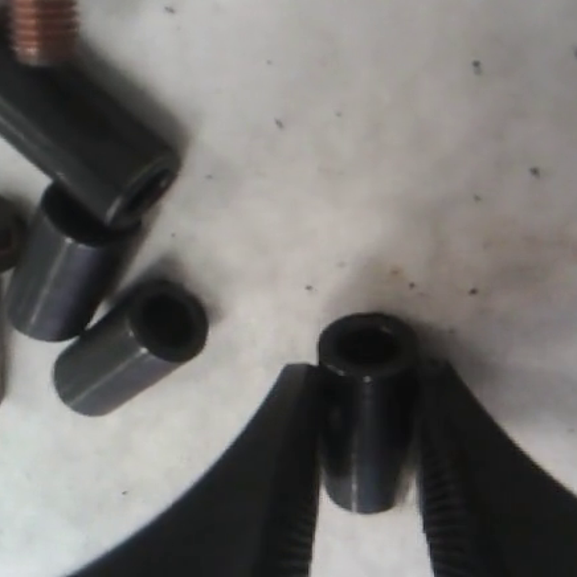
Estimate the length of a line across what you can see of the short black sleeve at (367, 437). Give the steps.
Real size: about 3.7 cm
Edge pixels: (367, 312), (367, 514)
Size in the image = 514 - 312 = 202 px
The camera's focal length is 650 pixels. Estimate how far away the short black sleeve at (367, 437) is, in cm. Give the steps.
Depth = focal length * real size / size in the image = 650 * 3.7 / 202 = 11.9 cm
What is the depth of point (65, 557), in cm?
21.1
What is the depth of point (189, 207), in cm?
12.5
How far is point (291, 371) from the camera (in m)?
0.112
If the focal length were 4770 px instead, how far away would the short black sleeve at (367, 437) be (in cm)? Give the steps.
Depth = focal length * real size / size in the image = 4770 * 3.7 / 202 = 87.4 cm
